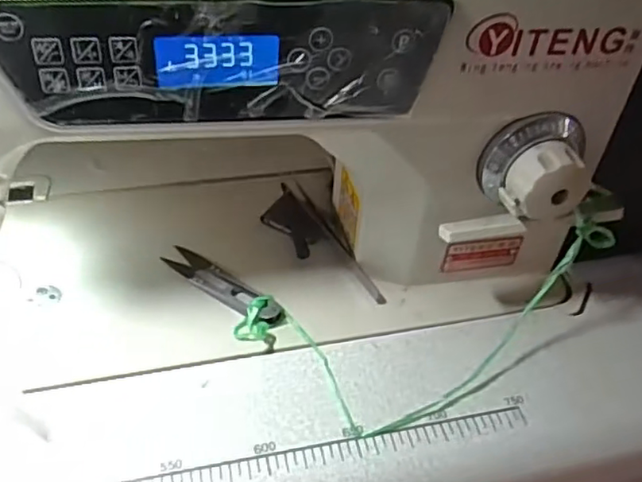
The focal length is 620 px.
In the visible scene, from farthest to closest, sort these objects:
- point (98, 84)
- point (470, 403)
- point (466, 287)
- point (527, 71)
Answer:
1. point (466, 287)
2. point (470, 403)
3. point (527, 71)
4. point (98, 84)

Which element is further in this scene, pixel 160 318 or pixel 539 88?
pixel 160 318

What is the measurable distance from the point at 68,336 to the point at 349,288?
18.1 centimetres

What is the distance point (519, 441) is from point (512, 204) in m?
0.133

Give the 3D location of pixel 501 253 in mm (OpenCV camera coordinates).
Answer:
(122, 8, 422)

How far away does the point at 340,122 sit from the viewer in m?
0.324

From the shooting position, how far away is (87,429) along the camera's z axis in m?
0.333

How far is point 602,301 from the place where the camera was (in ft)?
1.378

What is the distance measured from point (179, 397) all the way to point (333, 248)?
152 millimetres

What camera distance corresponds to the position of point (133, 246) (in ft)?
1.454

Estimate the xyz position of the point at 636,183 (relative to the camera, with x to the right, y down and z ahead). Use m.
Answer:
(0.224, -0.041, 0.443)

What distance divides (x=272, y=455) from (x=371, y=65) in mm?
210

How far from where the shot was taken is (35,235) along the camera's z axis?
0.447 metres

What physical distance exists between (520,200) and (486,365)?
10.2 cm

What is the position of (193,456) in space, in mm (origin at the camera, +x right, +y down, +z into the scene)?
(-68, 115, 331)

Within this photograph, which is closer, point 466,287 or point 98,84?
point 98,84

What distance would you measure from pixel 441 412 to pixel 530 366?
6.7 cm

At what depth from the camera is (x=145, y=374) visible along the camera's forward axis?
14.50 inches

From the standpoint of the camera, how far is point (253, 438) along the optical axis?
13.45 inches

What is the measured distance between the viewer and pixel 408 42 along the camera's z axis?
11.81 inches

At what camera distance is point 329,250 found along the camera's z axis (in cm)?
44.6

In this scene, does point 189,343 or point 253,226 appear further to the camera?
point 253,226

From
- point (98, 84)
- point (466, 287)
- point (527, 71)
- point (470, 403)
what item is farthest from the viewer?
point (466, 287)
